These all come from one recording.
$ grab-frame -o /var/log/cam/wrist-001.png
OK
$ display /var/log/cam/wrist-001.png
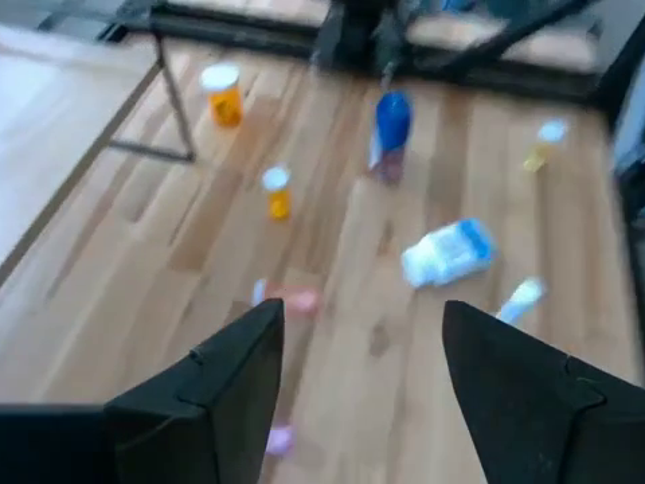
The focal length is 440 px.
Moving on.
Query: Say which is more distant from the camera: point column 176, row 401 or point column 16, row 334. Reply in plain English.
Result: Ranking point column 176, row 401 and point column 16, row 334 by depth, the farther comes out as point column 16, row 334.
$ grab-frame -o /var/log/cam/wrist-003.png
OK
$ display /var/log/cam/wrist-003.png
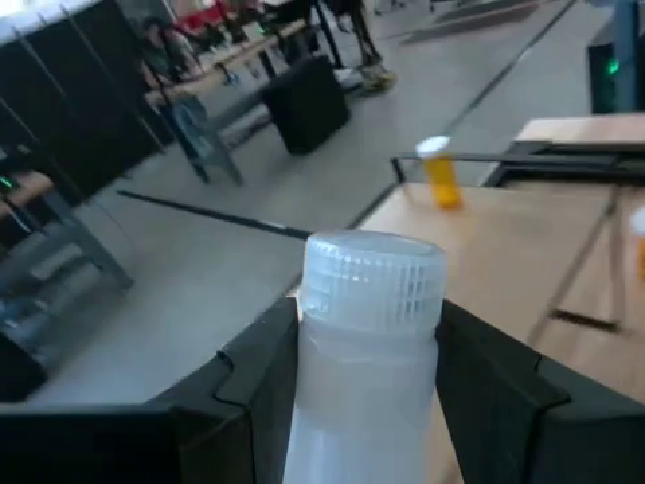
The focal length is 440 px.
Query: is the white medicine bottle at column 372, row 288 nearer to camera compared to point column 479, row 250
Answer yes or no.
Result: yes
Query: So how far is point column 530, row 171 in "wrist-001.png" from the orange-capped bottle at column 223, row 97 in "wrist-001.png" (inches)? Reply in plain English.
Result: The real-world distance between point column 530, row 171 in "wrist-001.png" and the orange-capped bottle at column 223, row 97 in "wrist-001.png" is approximately 15.7 inches.
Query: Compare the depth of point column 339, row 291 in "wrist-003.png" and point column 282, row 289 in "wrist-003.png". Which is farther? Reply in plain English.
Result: Between point column 339, row 291 in "wrist-003.png" and point column 282, row 289 in "wrist-003.png", the greater distance from the camera belongs to point column 282, row 289 in "wrist-003.png".
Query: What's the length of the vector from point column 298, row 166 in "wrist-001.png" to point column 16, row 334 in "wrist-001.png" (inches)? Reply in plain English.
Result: Point column 16, row 334 in "wrist-001.png" lies at a distance from point column 298, row 166 in "wrist-001.png" of about 13.7 inches.
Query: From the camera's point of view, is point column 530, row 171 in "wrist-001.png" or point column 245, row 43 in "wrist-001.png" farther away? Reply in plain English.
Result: In terms of distance to the camera, between point column 245, row 43 in "wrist-001.png" and point column 530, row 171 in "wrist-001.png" the larger belongs to point column 245, row 43 in "wrist-001.png".
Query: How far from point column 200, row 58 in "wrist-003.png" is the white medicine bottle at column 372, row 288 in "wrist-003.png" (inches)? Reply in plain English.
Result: The real-world distance between the white medicine bottle at column 372, row 288 in "wrist-003.png" and point column 200, row 58 in "wrist-003.png" is approximately 138.1 inches.
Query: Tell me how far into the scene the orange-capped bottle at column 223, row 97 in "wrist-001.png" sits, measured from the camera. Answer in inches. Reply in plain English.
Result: Measured from the camera, the orange-capped bottle at column 223, row 97 in "wrist-001.png" is 21.5 inches away.
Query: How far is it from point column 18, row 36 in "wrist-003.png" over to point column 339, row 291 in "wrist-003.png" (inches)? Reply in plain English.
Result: Measured in 3D, the distance from point column 18, row 36 in "wrist-003.png" to point column 339, row 291 in "wrist-003.png" is 179.6 inches.
